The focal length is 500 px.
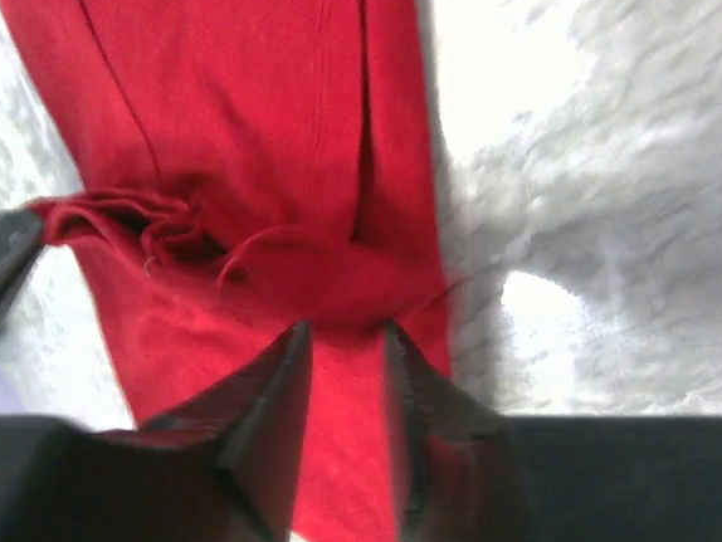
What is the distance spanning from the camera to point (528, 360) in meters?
0.167

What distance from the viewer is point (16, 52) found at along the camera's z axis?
27.7 centimetres

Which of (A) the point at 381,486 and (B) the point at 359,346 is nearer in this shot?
(B) the point at 359,346

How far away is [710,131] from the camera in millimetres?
113

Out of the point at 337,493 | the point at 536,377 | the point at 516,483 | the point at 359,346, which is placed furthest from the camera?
the point at 337,493

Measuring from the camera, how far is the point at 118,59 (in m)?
0.227

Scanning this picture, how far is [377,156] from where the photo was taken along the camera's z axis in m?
0.165

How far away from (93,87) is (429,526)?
264 mm

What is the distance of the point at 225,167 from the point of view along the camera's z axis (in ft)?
0.682

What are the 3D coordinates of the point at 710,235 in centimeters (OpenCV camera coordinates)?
(8.7, -0.9, 12.1)

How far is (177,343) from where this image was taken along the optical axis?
10.85 inches

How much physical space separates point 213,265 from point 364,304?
0.080 m

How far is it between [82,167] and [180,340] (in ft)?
0.380

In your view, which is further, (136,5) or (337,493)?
(337,493)

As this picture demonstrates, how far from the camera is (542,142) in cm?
13.7

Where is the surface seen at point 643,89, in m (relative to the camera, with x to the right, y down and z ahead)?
(0.068, -0.044, 0.118)

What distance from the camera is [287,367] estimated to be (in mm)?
105

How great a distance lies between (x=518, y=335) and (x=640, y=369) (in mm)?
37

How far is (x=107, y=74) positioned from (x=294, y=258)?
5.45 inches

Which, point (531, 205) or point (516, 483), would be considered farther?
point (531, 205)

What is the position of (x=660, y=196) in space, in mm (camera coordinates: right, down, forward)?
(77, -19, 125)

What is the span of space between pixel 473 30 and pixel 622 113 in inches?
1.81

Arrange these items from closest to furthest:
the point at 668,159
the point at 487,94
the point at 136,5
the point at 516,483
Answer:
the point at 516,483 < the point at 668,159 < the point at 487,94 < the point at 136,5
